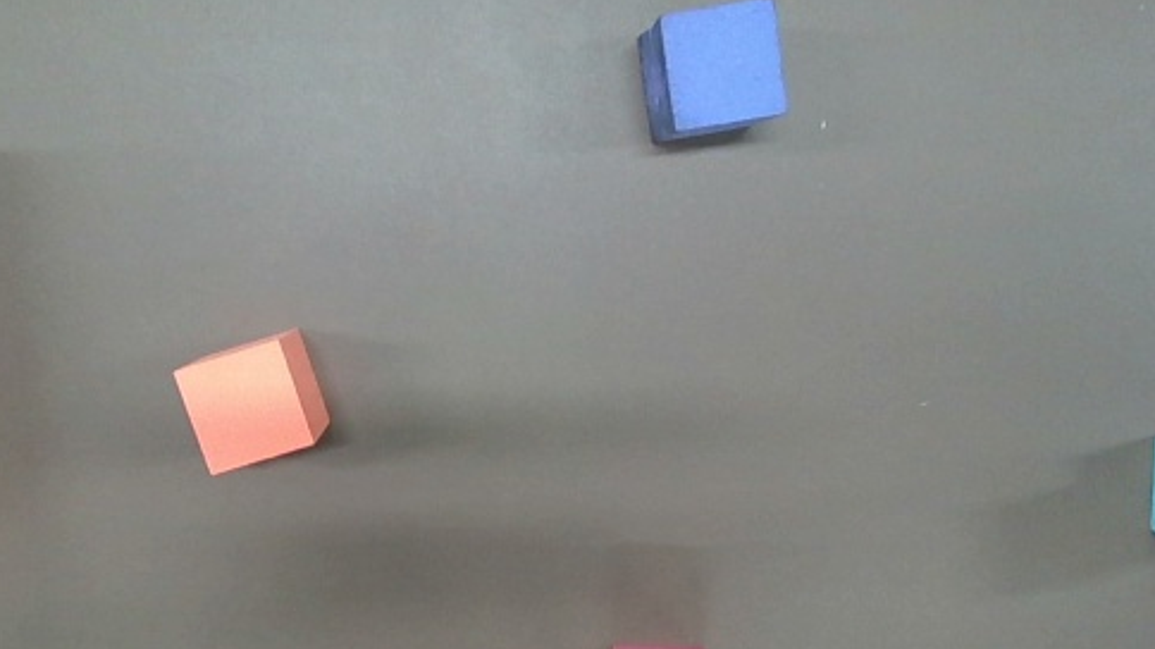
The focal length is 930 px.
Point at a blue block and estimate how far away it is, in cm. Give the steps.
Pixel: (714, 77)
Edges: (646, 81), (780, 58)
Span in pixels = sqrt((780 - 646)^2 + (81 - 58)^2) = 136 px
Physical span ≈ 6.9 cm
Distance = focal length * physical span / span in pixels = 930 * 6.9 / 136 = 47.2 cm
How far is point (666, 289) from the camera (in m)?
0.546
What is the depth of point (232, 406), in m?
0.492
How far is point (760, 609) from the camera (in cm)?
58.0
